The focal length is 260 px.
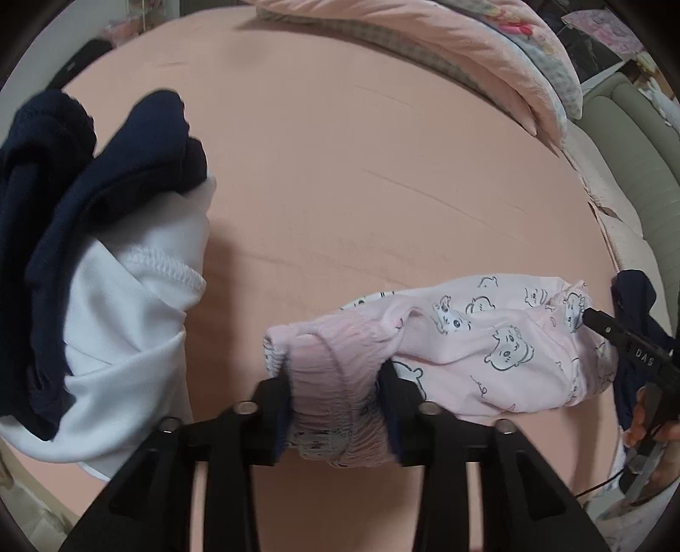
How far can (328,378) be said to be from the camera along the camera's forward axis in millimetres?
95

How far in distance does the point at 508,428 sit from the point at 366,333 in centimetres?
6.6

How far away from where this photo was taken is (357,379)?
96mm

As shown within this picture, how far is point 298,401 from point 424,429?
50mm

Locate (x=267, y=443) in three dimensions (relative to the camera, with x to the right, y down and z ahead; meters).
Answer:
(-0.019, 0.042, 0.059)

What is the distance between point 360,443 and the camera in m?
0.100

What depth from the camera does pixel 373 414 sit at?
3.88 inches

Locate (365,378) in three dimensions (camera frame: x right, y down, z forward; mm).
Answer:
(11, 36, 97)

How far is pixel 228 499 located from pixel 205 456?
0.023 meters

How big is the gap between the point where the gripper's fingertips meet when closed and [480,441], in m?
0.086

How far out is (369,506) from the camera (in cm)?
14.6

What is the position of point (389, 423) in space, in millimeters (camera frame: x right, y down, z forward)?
(17, 43, 74)

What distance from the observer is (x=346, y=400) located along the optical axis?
3.74 inches

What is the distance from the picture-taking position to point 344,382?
0.313 ft

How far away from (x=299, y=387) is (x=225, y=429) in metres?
0.039

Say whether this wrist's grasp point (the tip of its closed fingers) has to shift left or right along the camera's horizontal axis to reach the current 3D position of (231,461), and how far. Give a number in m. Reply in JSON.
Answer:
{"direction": "left", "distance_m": 0.025}

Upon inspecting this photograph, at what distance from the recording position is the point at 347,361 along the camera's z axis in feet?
0.319

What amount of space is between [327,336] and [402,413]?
4.1 cm

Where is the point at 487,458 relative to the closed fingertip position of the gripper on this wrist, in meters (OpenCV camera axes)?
(0.043, 0.014, -0.078)

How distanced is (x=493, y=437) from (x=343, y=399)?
58 mm

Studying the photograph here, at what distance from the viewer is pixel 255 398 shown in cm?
7.6
